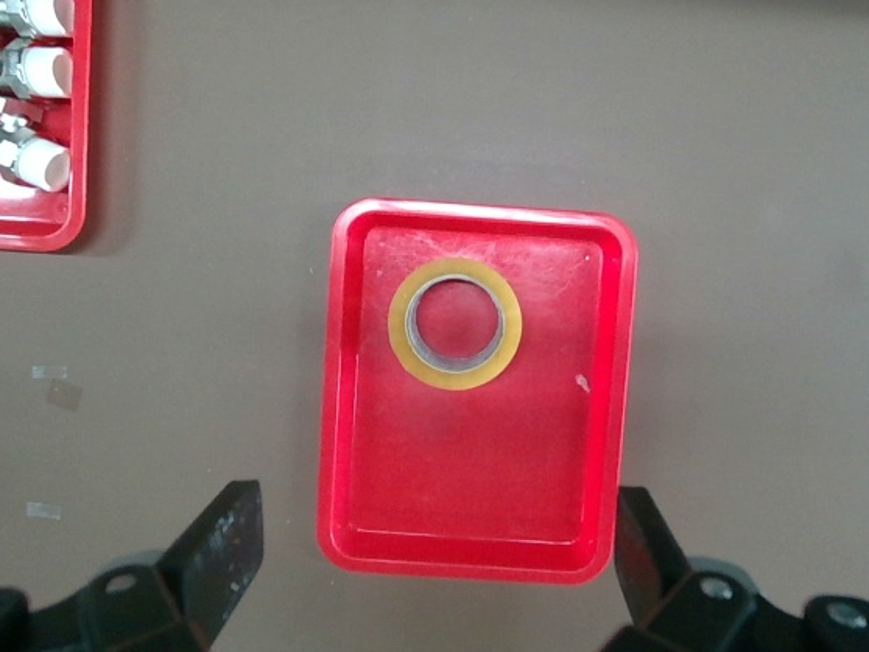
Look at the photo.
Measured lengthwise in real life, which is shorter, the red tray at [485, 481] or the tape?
the tape
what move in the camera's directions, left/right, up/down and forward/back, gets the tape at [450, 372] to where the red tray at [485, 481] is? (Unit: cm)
right: 2.9 centimeters, down: 11.0 centimeters, forward: 5.6 centimeters
